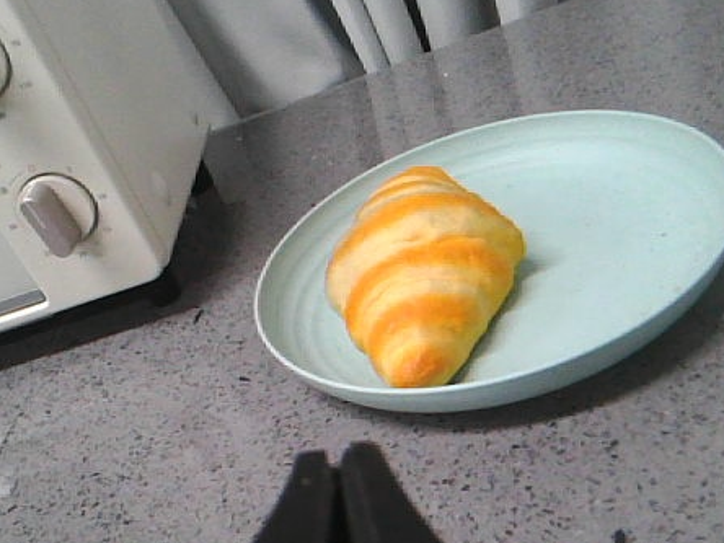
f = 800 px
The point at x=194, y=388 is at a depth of 0.353m.
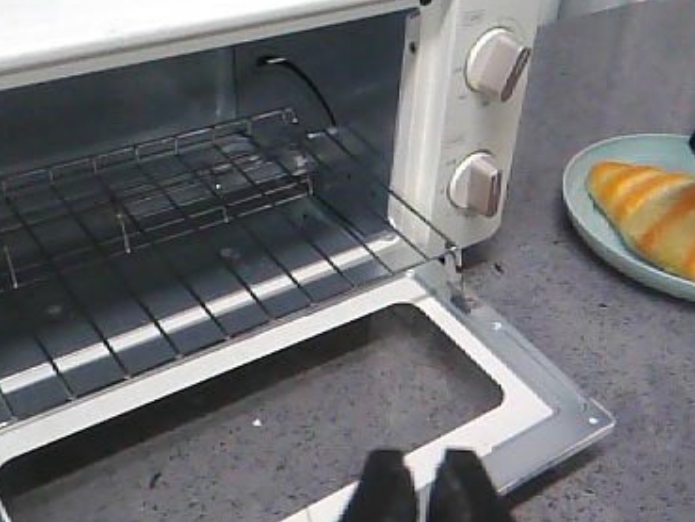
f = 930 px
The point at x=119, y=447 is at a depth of 0.456m.
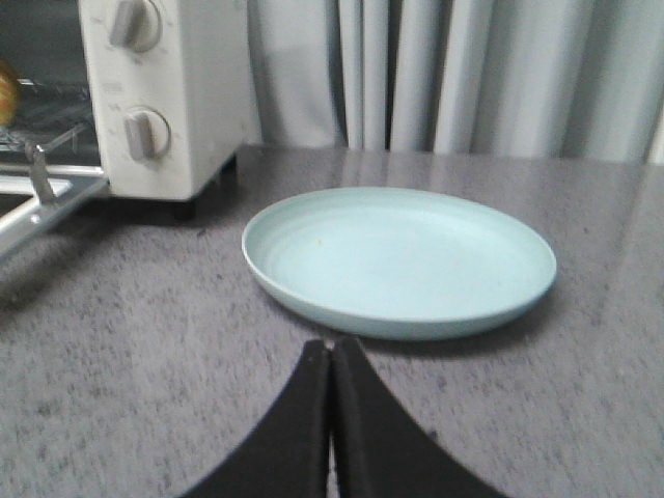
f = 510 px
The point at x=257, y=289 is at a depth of 0.319m.
